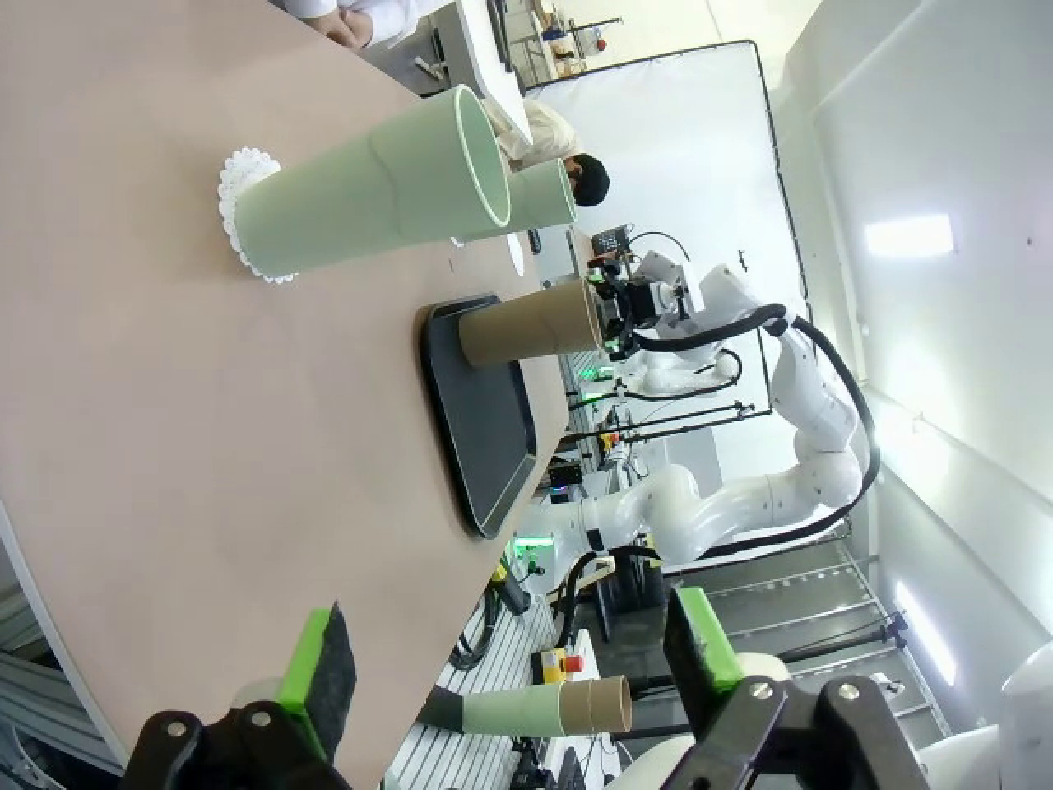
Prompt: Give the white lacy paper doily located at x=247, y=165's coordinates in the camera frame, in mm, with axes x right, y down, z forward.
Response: (-179, -162, 350)

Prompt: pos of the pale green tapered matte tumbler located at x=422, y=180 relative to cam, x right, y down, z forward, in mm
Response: (-48, -116, 287)

